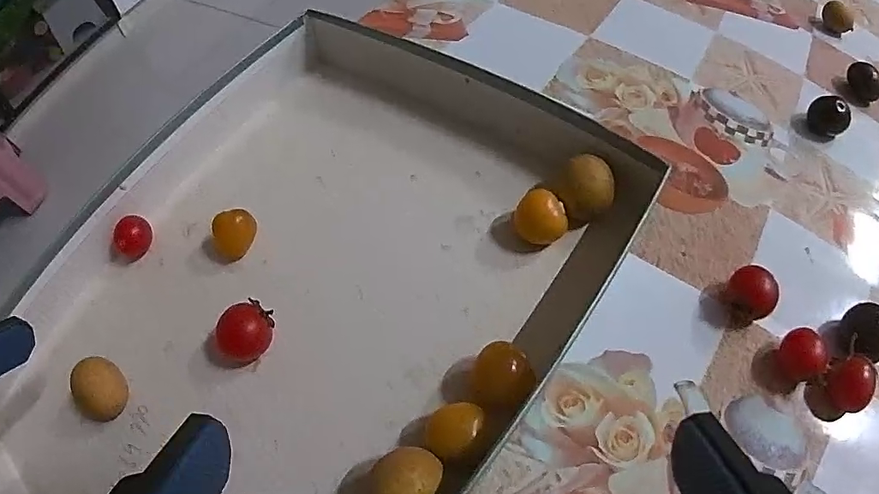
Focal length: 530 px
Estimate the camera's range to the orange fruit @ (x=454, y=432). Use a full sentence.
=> The range from the camera to the orange fruit @ (x=454, y=432) is 16 cm.
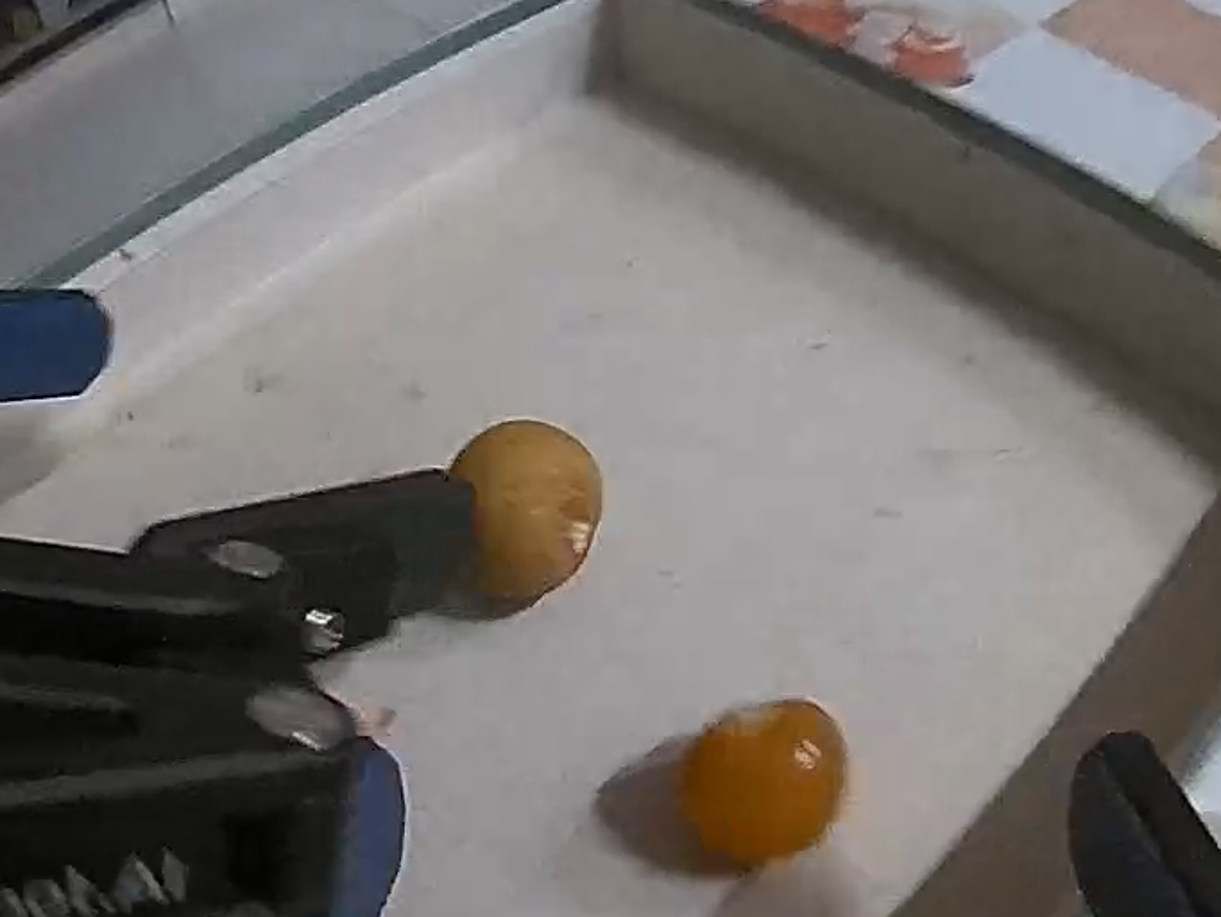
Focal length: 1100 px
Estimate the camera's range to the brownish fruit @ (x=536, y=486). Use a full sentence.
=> The range from the camera to the brownish fruit @ (x=536, y=486) is 16 cm.
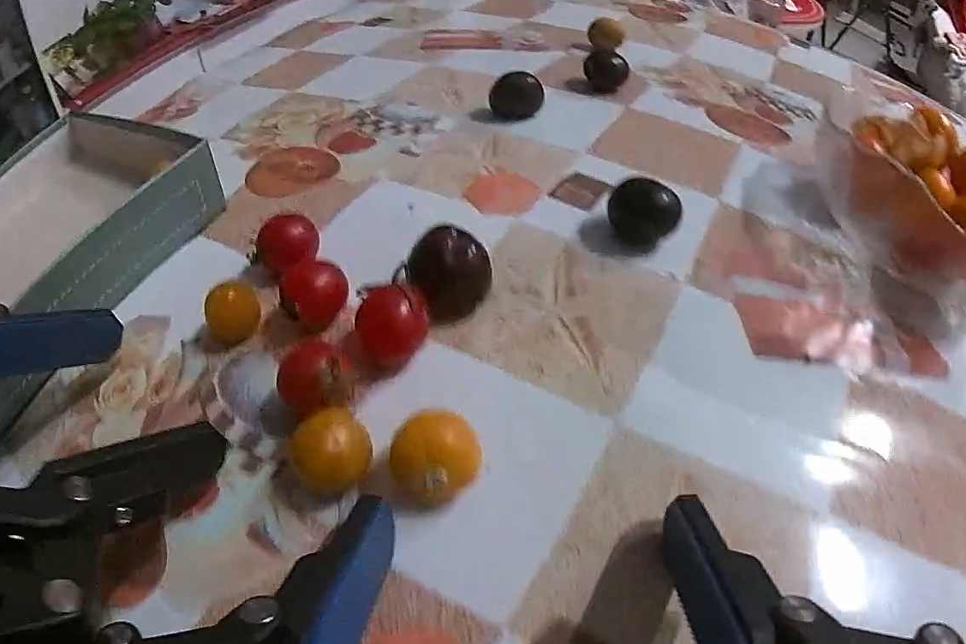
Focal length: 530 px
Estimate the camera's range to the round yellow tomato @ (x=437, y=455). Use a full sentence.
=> The range from the camera to the round yellow tomato @ (x=437, y=455) is 12 cm.
